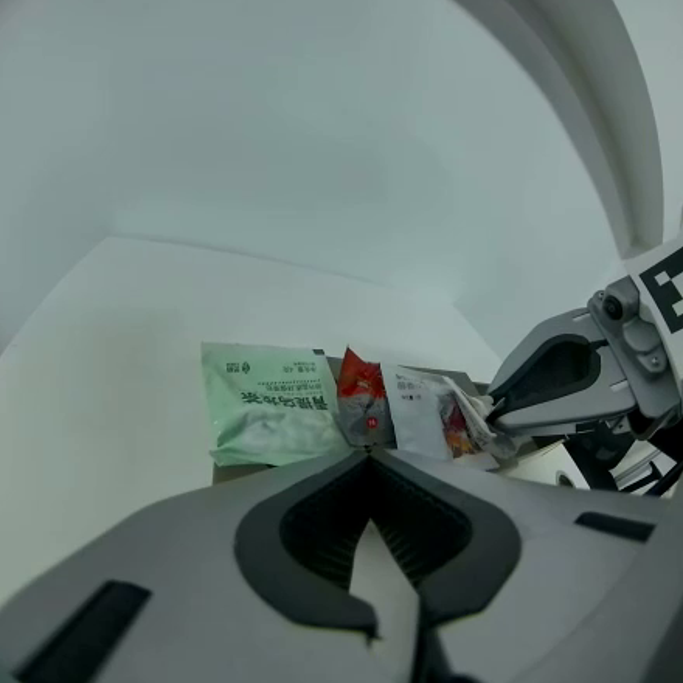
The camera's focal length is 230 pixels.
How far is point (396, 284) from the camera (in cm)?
54.1
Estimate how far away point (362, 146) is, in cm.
32.3
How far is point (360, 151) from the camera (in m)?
0.328
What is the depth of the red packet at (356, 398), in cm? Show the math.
True size: about 3.5 cm
Endpoints: (337, 401), (385, 394)
Size in pixels = sqrt((385 - 337)^2 + (401 - 394)^2) = 49 px
Distance = focal length * true size / size in pixels = 230 * 3.5 / 49 = 16.4 cm
